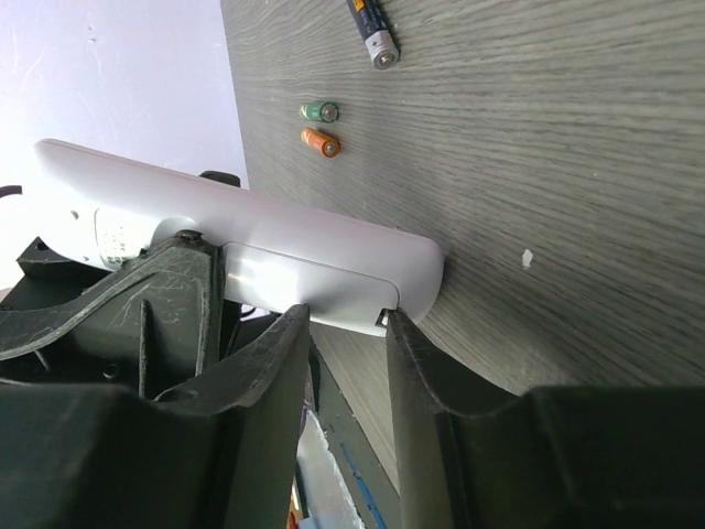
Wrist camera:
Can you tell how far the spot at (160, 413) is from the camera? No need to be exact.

approximately 4 cm

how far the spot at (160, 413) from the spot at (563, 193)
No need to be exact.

approximately 9 cm

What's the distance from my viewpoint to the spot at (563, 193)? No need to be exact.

approximately 10 cm

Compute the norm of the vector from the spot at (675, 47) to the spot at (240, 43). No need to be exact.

approximately 48 cm

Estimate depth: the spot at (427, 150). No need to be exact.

approximately 15 cm

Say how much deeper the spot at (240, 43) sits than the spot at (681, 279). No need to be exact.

approximately 39 cm

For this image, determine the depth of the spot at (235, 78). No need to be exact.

approximately 56 cm

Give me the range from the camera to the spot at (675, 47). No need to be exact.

approximately 7 cm

